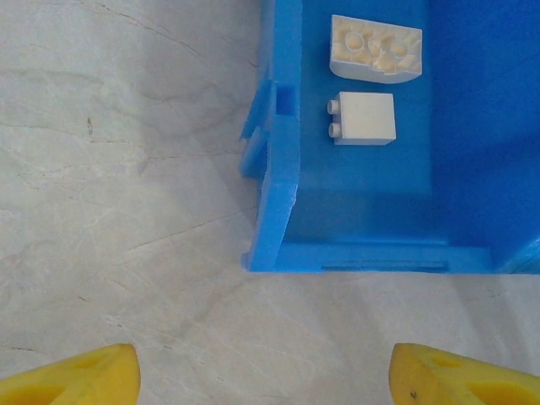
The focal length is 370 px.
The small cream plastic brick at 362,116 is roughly 41 millimeters across.
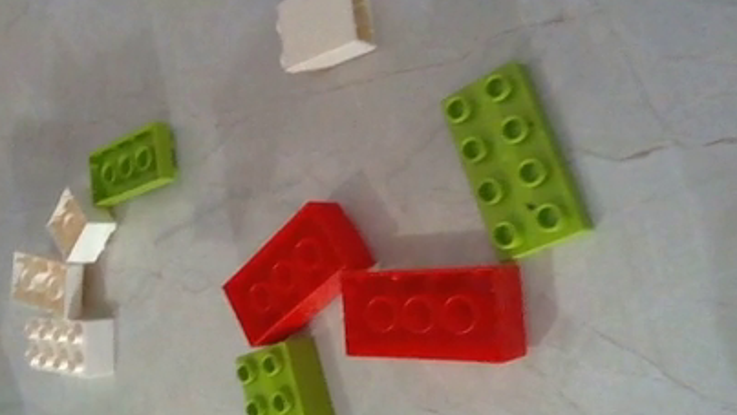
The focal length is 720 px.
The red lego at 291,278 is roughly 35 millimeters across.
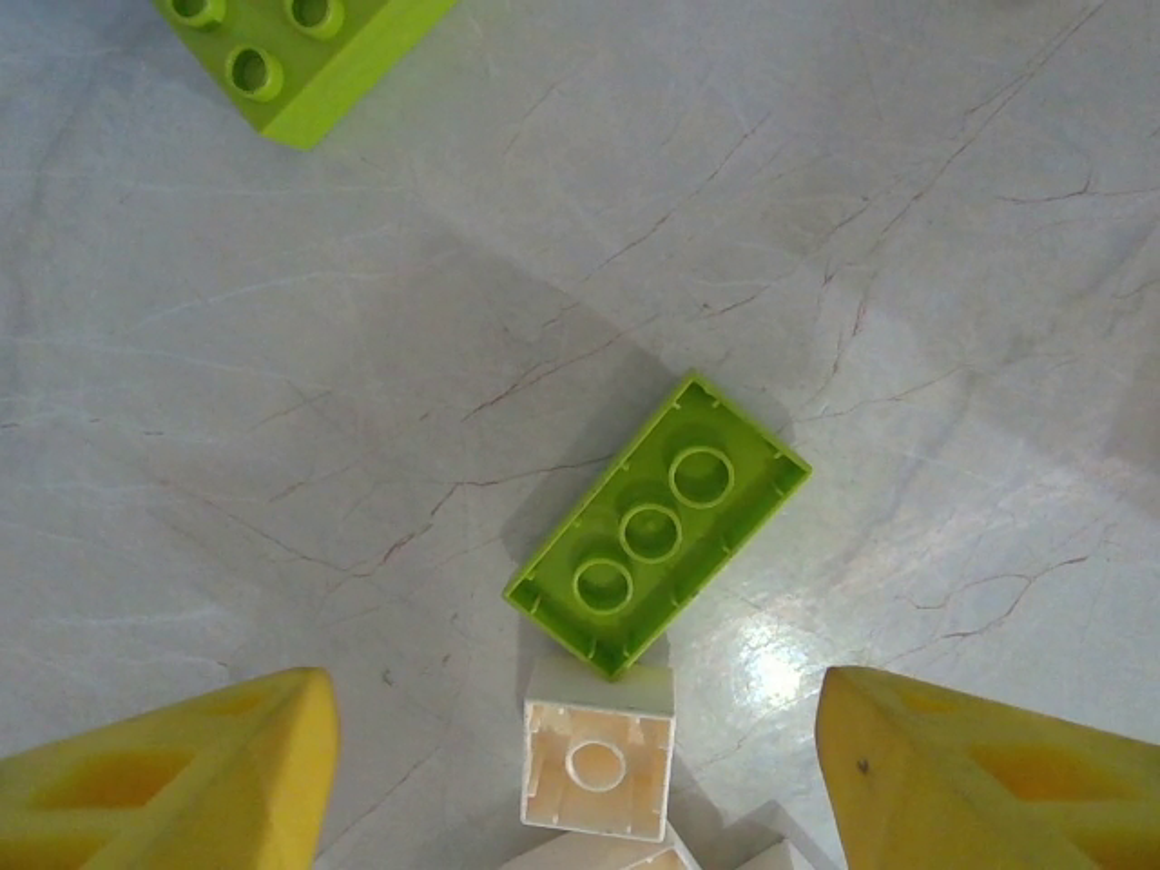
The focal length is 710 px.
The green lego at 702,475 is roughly 31 millimeters across.
